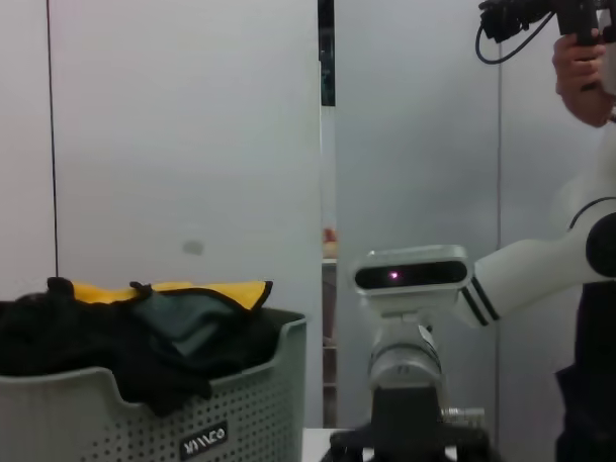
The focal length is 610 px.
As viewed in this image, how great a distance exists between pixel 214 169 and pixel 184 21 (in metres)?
0.215

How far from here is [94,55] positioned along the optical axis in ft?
2.885

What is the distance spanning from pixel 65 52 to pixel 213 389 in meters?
0.558

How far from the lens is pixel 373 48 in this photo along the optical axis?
1500mm

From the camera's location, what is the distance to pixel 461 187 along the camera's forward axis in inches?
61.27

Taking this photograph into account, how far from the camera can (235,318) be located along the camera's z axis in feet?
2.382

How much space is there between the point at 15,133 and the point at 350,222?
895 millimetres

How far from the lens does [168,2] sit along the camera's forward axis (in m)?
0.887

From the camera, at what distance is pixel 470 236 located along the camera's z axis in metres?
1.571

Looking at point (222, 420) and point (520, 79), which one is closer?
point (222, 420)

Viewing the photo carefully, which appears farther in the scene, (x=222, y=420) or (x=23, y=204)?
(x=23, y=204)

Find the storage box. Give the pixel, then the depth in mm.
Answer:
(146, 422), 529 mm

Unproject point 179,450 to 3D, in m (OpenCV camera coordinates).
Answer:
(-0.115, 0.198, 0.556)

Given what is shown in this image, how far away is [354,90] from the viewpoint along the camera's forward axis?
1506mm

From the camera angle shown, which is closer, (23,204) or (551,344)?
(23,204)

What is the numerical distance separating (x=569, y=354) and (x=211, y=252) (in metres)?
0.983

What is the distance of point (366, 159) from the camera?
1.525 m

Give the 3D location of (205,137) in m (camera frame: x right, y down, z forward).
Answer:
(-0.151, -0.138, 0.913)
